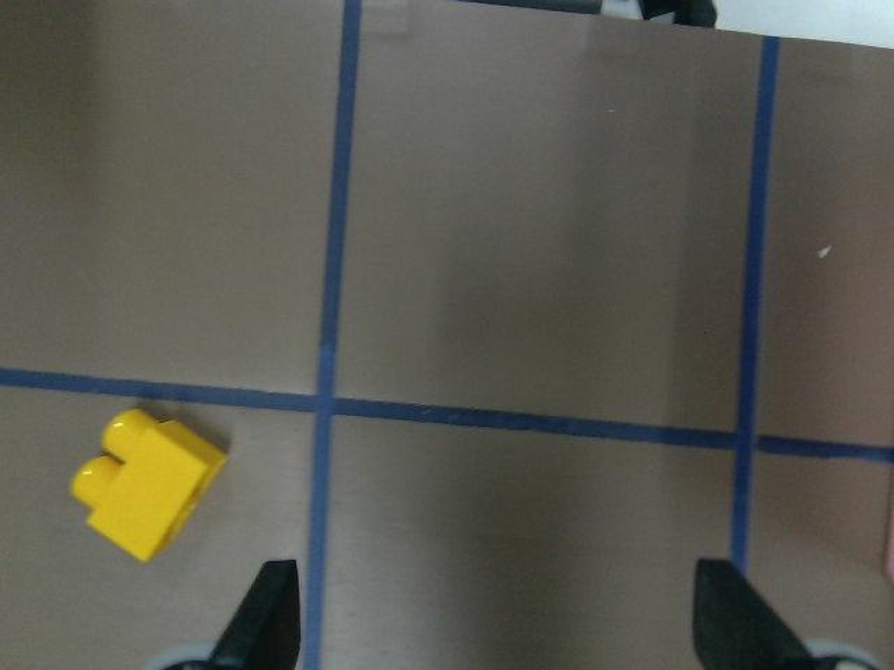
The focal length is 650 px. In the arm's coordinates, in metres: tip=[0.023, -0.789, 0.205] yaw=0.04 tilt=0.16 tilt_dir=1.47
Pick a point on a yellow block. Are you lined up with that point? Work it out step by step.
Yellow block: pixel (141, 489)
Spot straight below the gripper: (468, 453)
Offset right in the image ≈ -0.172 m
Offset up in the image ≈ -0.011 m
Image right, in the arm's axes = (cos(yaw), sin(yaw)) = (cos(0.04), sin(0.04)) = (0.999, 0.040)
Image up, in the arm's axes = (-sin(yaw), cos(yaw)) = (-0.040, 0.999)
Move = offset right * image right + offset up * image up = -0.172 * (0.999, 0.040) + (-0.011) * (-0.040, 0.999) = (-0.171, -0.018) m
New position = tip + move = (0.023, -0.789) + (-0.171, -0.018) = (-0.148, -0.807) m
Distance to move = sqrt((-0.171)^2 + (-0.018)^2) = 0.172 m
Lined up (within 0.02 m)? 0.172 >= 0.02, so no
